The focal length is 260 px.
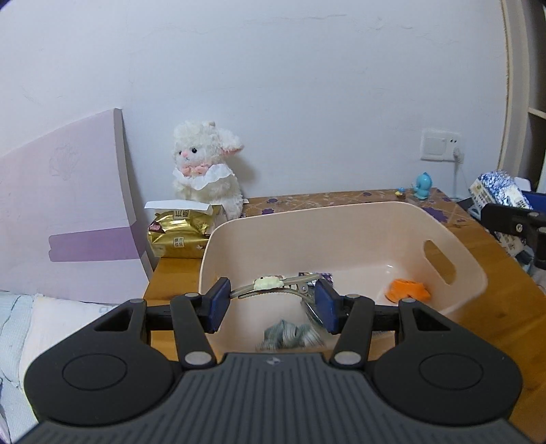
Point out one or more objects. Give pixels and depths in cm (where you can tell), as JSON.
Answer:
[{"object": "gold foil bag", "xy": [177, 235], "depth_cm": 44.0}, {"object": "dark patterned packet", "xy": [326, 277]}, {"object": "small cream charm", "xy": [273, 284], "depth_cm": 14.1}, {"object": "lilac board", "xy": [64, 219], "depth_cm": 53.7}, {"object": "white plush lamb", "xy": [204, 171], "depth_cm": 49.1}, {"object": "wooden counter", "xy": [495, 327]}]

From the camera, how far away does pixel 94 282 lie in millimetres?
615

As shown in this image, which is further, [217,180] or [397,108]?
[397,108]

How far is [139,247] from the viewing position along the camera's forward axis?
59.8 centimetres

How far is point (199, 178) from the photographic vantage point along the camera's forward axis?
489mm

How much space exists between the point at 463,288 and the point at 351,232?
181mm

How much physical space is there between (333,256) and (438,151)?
0.521m

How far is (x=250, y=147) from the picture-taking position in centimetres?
59.2

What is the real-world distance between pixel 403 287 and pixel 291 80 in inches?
18.89

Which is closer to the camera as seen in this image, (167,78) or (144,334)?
(144,334)

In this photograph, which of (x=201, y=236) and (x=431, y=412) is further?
(x=201, y=236)

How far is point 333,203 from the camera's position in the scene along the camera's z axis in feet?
1.997

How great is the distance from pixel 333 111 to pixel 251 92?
0.197 metres

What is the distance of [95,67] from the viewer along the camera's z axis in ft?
1.426

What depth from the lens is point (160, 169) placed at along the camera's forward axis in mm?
599

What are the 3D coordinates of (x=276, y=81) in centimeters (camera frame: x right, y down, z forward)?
(0.6, -31.8, 51.4)

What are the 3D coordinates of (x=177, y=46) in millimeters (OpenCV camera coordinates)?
(-219, -399, 449)

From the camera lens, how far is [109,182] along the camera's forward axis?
1.702 feet
